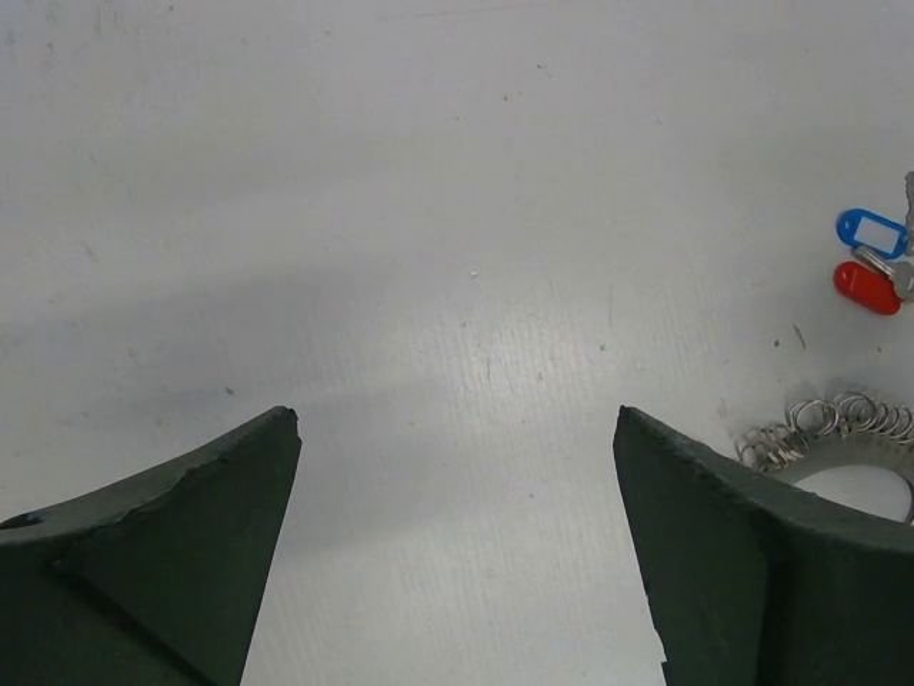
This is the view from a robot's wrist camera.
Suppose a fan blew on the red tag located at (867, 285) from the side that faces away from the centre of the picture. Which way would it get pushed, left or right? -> left
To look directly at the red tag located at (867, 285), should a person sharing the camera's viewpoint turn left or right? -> right
